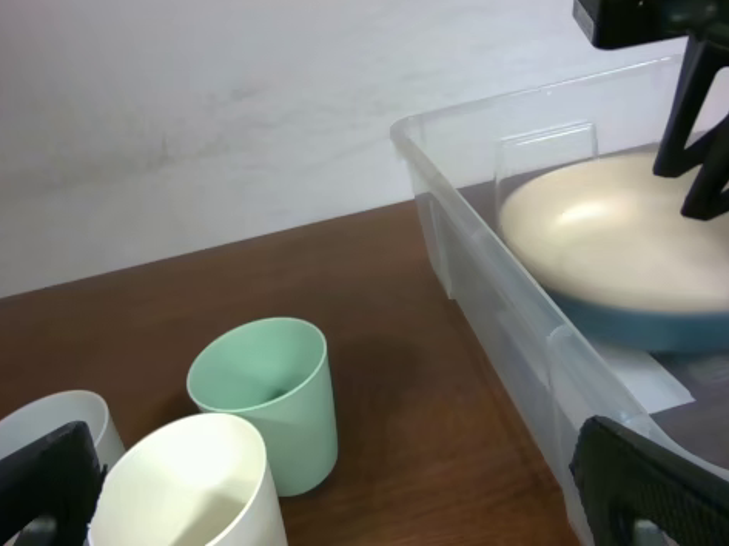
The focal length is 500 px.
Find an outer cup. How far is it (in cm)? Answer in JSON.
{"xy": [188, 494], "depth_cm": 25.5}
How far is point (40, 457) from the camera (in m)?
0.08
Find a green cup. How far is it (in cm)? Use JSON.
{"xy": [259, 370], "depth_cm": 31.9}
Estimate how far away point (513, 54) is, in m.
0.57
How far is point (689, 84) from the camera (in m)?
0.23
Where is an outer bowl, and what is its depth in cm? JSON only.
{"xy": [668, 283], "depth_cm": 35.1}
